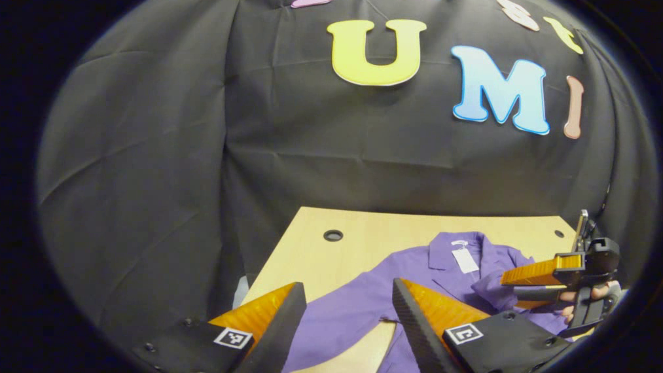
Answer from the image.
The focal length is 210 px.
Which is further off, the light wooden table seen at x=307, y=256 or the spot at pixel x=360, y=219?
The spot at pixel x=360, y=219
